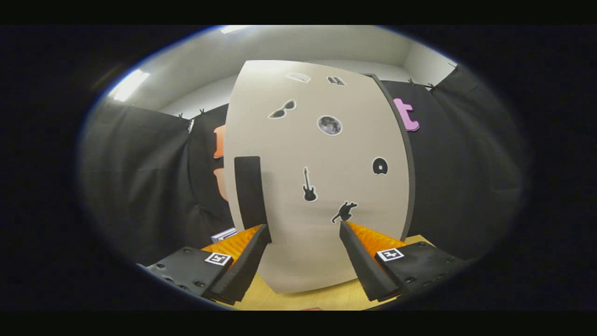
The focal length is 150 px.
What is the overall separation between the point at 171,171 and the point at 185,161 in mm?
174

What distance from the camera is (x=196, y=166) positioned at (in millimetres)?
976

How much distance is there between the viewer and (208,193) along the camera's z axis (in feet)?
3.153

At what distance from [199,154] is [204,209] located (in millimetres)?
484

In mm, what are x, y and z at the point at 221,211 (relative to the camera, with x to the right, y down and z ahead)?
(-574, 301, 950)

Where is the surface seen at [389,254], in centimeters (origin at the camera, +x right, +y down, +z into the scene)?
(5.5, 5.8, 7.2)

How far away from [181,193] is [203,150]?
1.397ft

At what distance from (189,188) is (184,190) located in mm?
48

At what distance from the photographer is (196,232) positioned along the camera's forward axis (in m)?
0.871

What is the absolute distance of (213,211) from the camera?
37.48 inches

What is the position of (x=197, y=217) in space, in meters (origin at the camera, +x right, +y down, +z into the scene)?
(-0.783, 0.376, 0.912)

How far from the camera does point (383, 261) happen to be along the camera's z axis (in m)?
0.066

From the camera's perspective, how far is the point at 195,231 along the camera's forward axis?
87.0cm

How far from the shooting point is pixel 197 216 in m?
0.914

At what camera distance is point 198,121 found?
1020 millimetres

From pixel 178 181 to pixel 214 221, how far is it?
45.3cm

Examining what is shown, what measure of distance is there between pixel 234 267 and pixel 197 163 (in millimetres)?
1194

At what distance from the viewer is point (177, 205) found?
832 mm
